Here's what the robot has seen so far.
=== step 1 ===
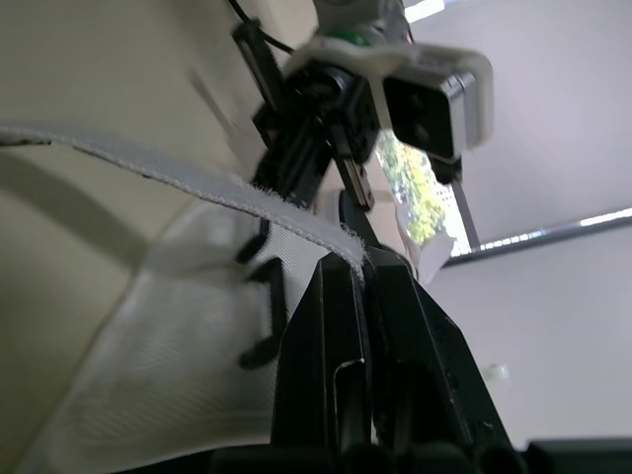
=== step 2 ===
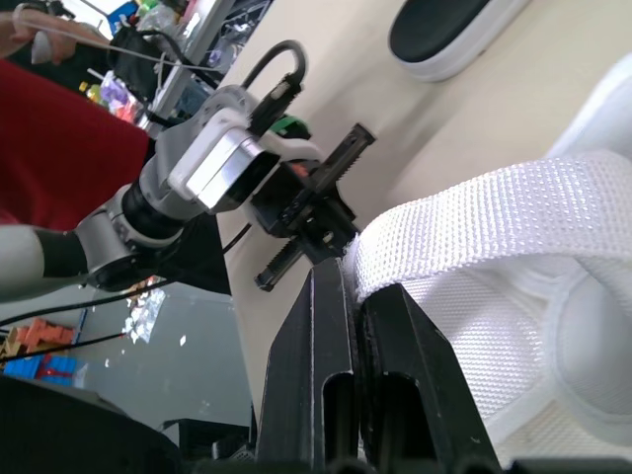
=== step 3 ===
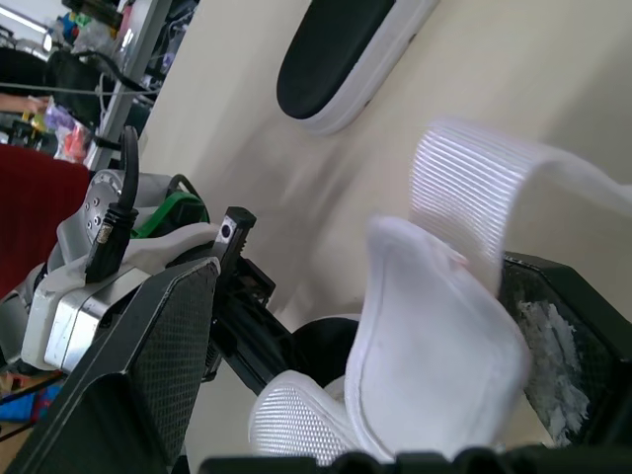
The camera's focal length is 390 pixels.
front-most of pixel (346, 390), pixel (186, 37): pixel (346, 390)
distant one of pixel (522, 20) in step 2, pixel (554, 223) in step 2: pixel (522, 20) in step 2
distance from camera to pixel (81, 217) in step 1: 141 mm
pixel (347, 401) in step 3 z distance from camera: 114 mm
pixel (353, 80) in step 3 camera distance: 223 mm
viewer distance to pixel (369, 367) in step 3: 107 mm
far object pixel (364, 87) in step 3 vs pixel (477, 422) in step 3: pixel (364, 87) in step 3
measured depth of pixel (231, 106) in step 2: 262 mm
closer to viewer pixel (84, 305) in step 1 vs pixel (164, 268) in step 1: pixel (84, 305) in step 1
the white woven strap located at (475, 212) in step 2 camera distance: 69 mm
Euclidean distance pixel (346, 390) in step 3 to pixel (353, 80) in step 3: 175 mm
